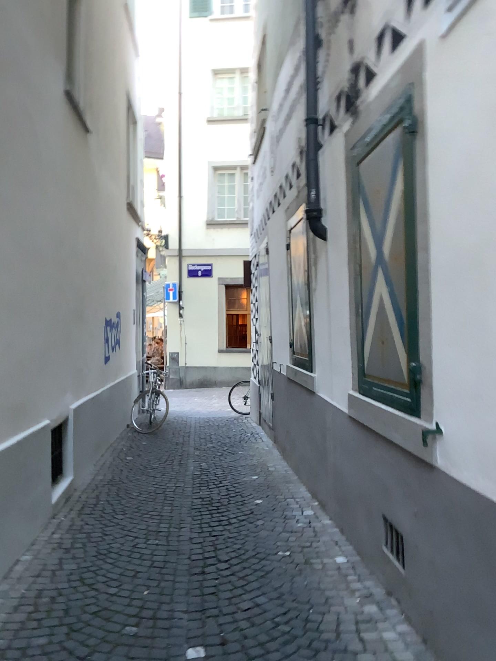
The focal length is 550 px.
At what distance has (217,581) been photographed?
3105mm

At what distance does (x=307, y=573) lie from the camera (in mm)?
3166

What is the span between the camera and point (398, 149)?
8.71ft

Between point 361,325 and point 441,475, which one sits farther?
point 361,325

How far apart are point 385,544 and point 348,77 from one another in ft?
9.06

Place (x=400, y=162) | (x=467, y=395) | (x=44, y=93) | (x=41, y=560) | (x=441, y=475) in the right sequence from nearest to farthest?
(x=467, y=395)
(x=441, y=475)
(x=400, y=162)
(x=41, y=560)
(x=44, y=93)

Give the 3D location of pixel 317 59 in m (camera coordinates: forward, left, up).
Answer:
(3.95, -0.51, 1.90)

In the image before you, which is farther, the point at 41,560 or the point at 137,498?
the point at 137,498

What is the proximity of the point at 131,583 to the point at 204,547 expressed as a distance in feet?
2.13

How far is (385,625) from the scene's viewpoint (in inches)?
102

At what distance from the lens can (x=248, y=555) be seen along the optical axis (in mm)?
3453

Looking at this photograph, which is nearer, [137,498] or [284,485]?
[137,498]

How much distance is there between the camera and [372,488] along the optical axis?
10.3ft

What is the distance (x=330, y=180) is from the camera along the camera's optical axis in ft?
12.7

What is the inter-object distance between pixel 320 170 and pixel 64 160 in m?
2.12

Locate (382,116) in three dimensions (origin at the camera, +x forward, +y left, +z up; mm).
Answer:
(2865, -706, 1080)

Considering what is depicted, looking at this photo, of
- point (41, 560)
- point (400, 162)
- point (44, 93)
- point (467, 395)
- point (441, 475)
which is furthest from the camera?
point (44, 93)

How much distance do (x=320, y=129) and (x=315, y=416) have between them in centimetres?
225

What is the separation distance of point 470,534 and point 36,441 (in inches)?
106

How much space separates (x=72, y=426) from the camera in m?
4.57

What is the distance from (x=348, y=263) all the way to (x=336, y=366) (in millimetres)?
817

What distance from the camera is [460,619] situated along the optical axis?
6.69 ft

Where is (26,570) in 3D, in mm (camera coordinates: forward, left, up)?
(3137, 1262, -1413)
